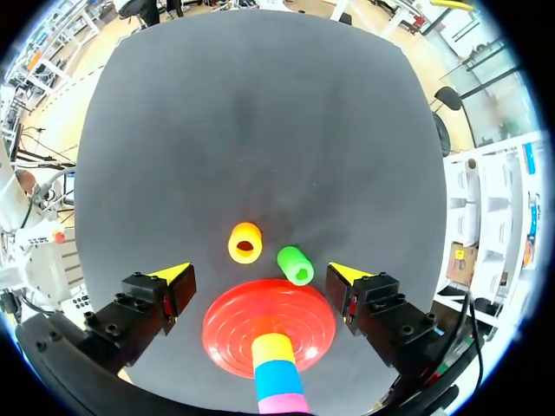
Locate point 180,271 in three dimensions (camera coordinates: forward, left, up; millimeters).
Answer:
(90, 48, -39)

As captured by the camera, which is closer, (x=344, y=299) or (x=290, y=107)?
(x=344, y=299)

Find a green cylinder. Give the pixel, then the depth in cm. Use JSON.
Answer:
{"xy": [295, 264], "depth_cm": 14.9}

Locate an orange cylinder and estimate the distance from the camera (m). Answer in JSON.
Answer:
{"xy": [244, 243], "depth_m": 0.156}

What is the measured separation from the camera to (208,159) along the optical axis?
0.633 ft

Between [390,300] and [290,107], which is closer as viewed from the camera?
[390,300]

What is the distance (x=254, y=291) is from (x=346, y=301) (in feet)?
0.41

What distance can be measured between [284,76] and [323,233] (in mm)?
208

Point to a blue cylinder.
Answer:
(279, 377)

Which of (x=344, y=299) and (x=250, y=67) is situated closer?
(x=344, y=299)

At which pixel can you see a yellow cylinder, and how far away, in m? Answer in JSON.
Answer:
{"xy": [273, 349], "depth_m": 0.144}

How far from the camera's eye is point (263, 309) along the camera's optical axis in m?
0.17

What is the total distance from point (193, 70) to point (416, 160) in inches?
14.43

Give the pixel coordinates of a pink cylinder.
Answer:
(285, 403)

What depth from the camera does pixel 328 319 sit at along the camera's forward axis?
0.18 meters

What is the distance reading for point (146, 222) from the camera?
0.606 ft

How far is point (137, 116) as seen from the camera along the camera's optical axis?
0.606 ft

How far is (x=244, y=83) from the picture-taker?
0.20 meters

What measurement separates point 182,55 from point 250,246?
28.9 cm

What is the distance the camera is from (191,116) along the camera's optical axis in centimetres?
19.2

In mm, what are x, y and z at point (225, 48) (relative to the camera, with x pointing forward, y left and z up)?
(196, 61, 231)

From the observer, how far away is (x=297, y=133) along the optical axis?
0.662ft
